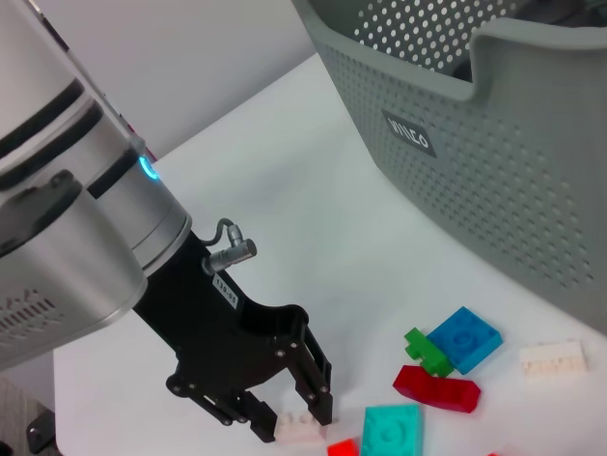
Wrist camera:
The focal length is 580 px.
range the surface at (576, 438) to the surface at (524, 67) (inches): 7
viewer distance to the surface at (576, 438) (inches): 11
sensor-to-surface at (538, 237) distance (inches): 11
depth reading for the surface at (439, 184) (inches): 14
